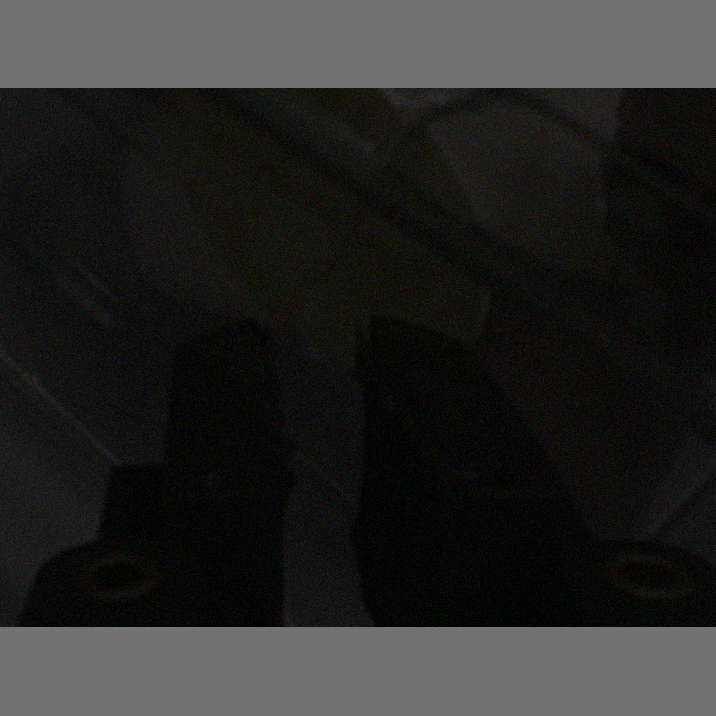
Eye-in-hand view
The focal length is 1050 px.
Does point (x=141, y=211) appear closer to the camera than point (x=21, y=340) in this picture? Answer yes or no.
Yes.
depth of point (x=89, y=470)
7.4 inches.
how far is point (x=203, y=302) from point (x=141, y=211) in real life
0.8 inches.
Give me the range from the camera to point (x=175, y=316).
8.1 inches.
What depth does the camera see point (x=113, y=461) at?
7.5 inches.
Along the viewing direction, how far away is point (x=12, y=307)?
8.1 inches.
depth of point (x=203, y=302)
7.1 inches.
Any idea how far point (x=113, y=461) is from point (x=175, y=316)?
1.3 inches.
